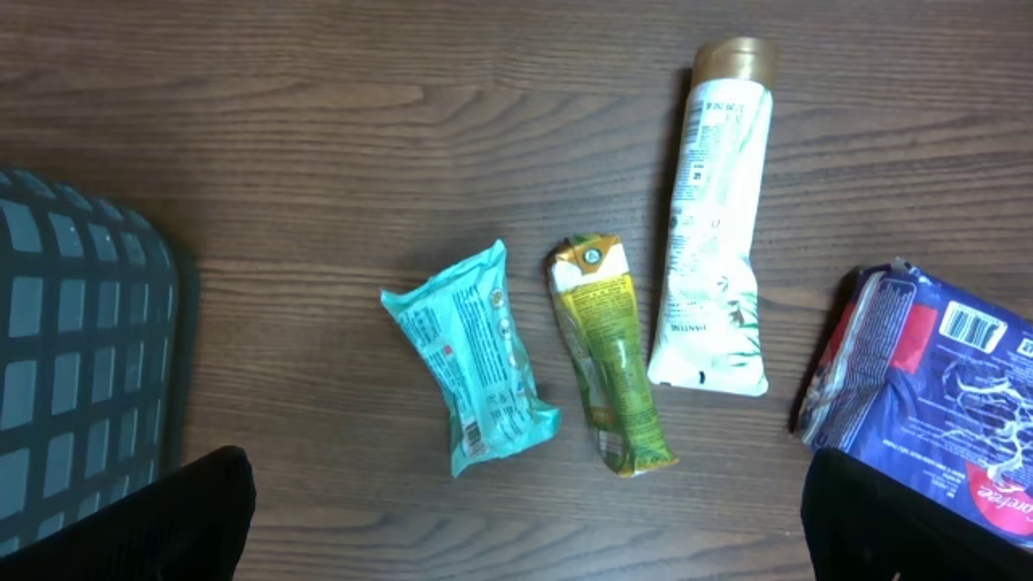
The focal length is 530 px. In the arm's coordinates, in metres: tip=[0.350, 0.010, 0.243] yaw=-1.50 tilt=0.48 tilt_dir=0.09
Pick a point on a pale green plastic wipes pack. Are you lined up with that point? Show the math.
Pale green plastic wipes pack: pixel (454, 315)
Where the gripper would land: (520, 357)
Offset right in the picture ~ -0.040 m
Offset up in the picture ~ 0.025 m
Picture right, in the arm's axes = (cos(yaw), sin(yaw)) = (cos(-1.50), sin(-1.50)) = (0.071, -0.997)
Picture up, in the arm's axes = (-sin(yaw), cos(yaw)) = (0.997, 0.071)
Move = offset right * picture right + offset up * picture up = -0.040 * (0.071, -0.997) + 0.025 * (0.997, 0.071) = (0.022, 0.042) m
New position = tip + move = (0.350, 0.010) + (0.022, 0.042) = (0.372, 0.052) m
Distance to move = sqrt(0.022**2 + 0.042**2) = 0.047 m
Lined up (within 0.02 m)? 0.047 >= 0.02, so no
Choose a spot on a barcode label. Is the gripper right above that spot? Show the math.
Barcode label: pixel (970, 325)
Where the gripper would land: (520, 357)
Offset right in the picture ~ 0.243 m
Offset up in the picture ~ 0.022 m
Picture right, in the arm's axes = (cos(yaw), sin(yaw)) = (cos(-1.50), sin(-1.50)) = (0.071, -0.997)
Picture up, in the arm's axes = (-sin(yaw), cos(yaw)) = (0.997, 0.071)
Move = offset right * picture right + offset up * picture up = 0.243 * (0.071, -0.997) + 0.022 * (0.997, 0.071) = (0.039, -0.241) m
New position = tip + move = (0.350, 0.010) + (0.039, -0.241) = (0.389, -0.231) m
Distance to move = sqrt(0.039**2 + (-0.241)**2) = 0.244 m
Lined up (within 0.02 m)? 0.244 >= 0.02, so no
